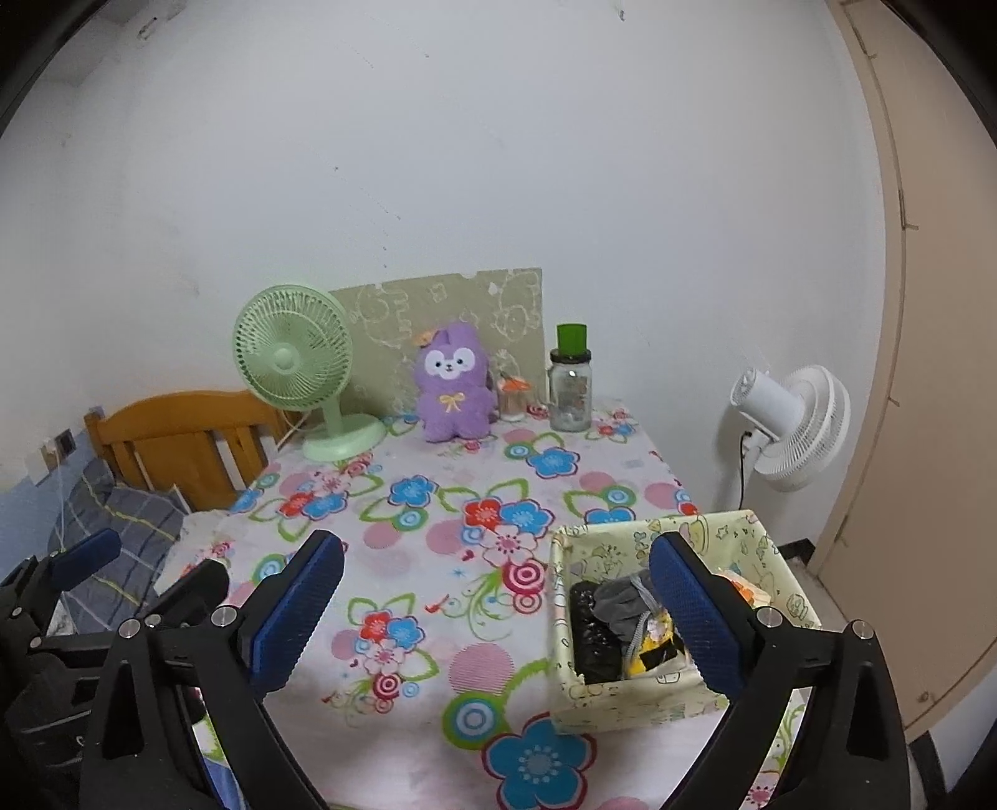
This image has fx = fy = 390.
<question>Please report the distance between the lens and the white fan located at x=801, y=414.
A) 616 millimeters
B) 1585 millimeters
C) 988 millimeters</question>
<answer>A</answer>
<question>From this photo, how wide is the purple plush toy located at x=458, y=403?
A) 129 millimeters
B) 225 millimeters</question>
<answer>A</answer>
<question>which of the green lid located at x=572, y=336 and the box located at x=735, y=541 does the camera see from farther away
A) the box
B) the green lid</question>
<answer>B</answer>
